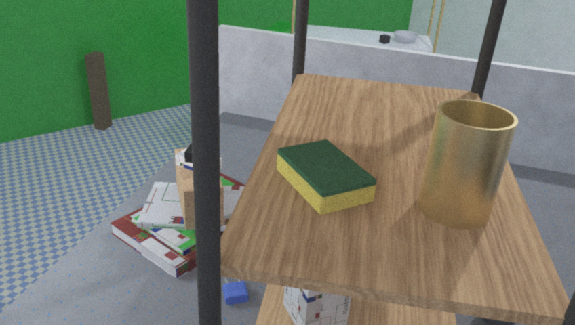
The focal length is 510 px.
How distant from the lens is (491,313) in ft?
1.25

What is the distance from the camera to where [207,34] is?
0.31m

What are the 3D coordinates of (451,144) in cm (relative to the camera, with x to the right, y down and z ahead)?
(13.7, -1.5, 43.2)

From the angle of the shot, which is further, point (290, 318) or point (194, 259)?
point (194, 259)

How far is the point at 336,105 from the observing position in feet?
2.30

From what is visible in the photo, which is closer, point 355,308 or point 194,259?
point 355,308

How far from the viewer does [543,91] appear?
3.588ft

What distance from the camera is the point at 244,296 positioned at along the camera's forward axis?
2.442 ft

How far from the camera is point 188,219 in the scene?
818mm

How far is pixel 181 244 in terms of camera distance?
0.81 meters

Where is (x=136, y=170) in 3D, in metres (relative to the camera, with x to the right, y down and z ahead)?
(-0.723, 0.037, 2.466)

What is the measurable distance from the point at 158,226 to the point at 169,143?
194.6 centimetres

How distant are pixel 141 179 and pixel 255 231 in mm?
2057

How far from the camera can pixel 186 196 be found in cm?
79.7

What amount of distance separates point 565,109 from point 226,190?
739 mm

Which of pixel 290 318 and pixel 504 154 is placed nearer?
pixel 504 154

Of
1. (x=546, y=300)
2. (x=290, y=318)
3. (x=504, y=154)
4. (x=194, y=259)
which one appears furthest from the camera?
(x=194, y=259)

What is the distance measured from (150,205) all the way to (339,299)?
0.38 meters

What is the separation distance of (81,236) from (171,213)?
1305 mm

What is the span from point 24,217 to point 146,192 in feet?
4.47

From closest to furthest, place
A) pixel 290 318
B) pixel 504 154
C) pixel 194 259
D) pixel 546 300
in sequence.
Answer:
pixel 546 300 → pixel 504 154 → pixel 290 318 → pixel 194 259

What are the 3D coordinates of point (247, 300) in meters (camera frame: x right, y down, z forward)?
(-0.058, 0.201, 0.749)

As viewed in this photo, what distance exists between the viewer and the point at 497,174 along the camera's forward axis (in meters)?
0.44
